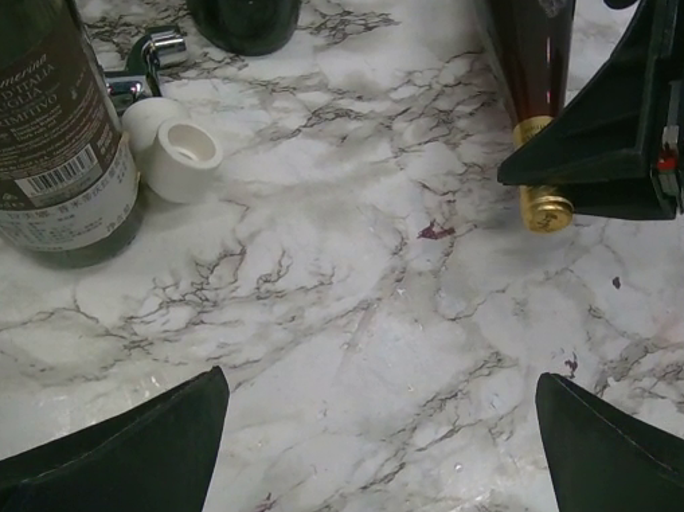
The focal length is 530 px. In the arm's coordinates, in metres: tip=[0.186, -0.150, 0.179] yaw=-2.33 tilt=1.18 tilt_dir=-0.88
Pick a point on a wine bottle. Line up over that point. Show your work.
Wine bottle: at (246, 22)
Going straight down, the gripper lands at: (308, 430)
Gap right in the image ≈ -0.055 m
Gap up in the image ≈ 0.243 m
Image right, in the arm's axes = (cos(yaw), sin(yaw)) = (cos(-2.33), sin(-2.33)) = (-0.688, -0.725)
Image up, in the arm's axes = (-sin(yaw), cos(yaw)) = (0.725, -0.688)
Move = gap right × image right + gap up × image up = -0.055 × (-0.688, -0.725) + 0.243 × (0.725, -0.688) = (0.214, -0.127) m
Goal = tip + move = (0.186, -0.150) + (0.214, -0.127) = (0.400, -0.277) m
Distance to move = √(0.214² + (-0.127)²) = 0.249 m
Lined up before the move (within 0.02 m)? 0.249 ≥ 0.02, so no
